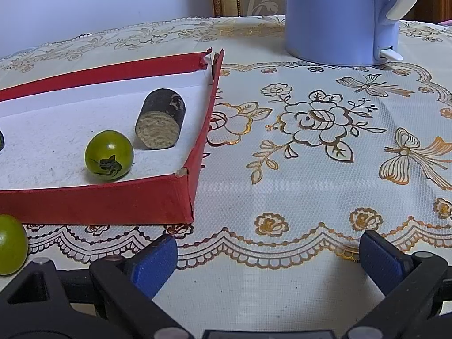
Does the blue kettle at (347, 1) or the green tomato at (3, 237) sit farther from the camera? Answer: blue kettle
